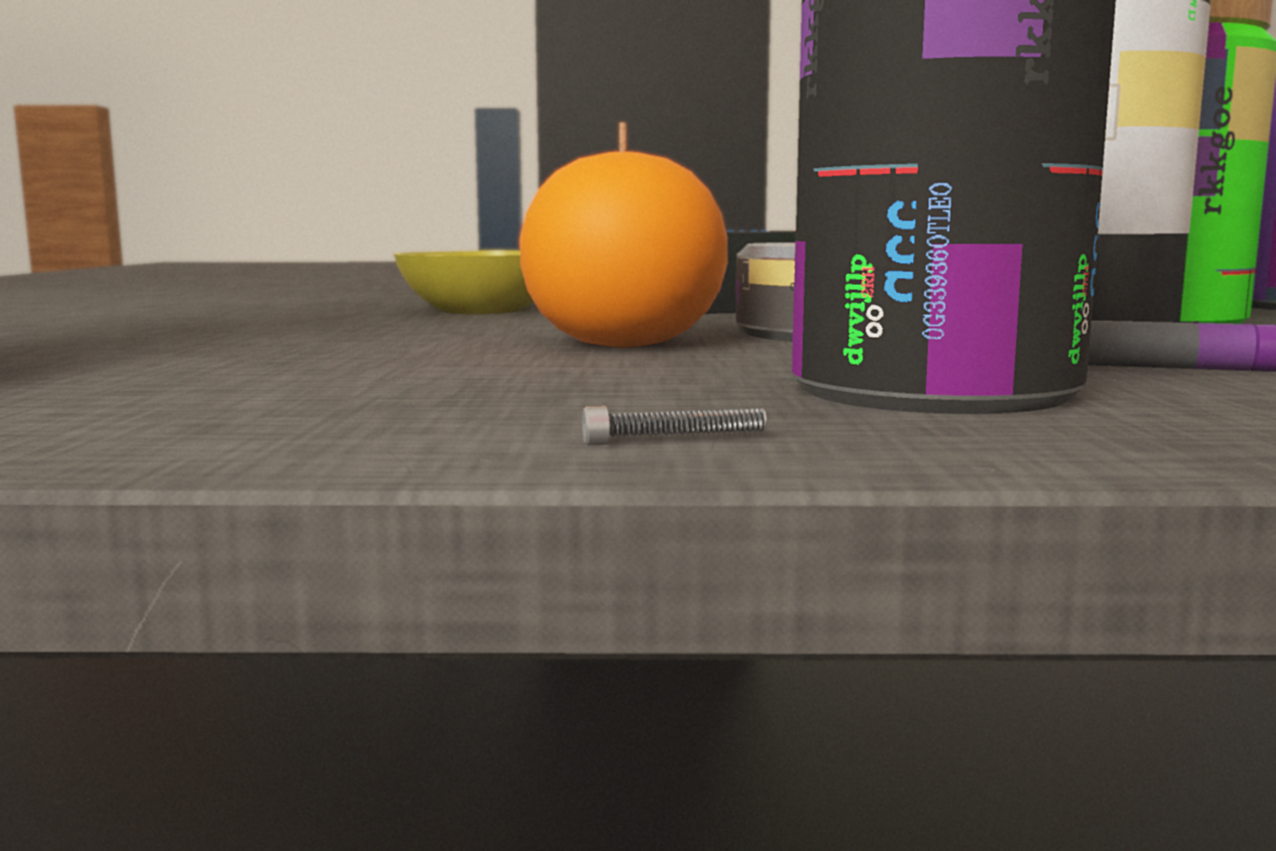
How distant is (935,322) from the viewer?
0.244 m

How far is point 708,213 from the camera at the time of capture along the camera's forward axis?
1.180 feet

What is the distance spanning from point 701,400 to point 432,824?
141.1 cm

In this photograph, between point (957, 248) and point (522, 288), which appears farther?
point (522, 288)

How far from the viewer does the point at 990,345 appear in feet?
0.799

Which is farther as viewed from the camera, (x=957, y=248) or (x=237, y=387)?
(x=237, y=387)

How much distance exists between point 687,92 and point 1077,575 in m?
1.922

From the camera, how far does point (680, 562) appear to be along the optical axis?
0.591 ft

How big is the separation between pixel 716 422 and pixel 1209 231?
0.940ft

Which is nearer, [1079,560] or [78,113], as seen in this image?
[1079,560]

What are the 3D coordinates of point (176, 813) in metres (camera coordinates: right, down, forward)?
(-0.666, 0.561, 1.552)

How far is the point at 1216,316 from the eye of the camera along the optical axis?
0.417m

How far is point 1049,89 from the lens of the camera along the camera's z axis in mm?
235

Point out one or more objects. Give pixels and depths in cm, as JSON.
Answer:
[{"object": "bolt", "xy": [667, 423], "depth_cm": 21.7}]

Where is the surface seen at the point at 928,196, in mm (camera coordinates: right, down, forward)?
(65, -51, 240)

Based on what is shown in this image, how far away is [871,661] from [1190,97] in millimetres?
1839

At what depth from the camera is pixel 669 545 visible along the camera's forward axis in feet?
0.589

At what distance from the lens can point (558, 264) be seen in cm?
35.2
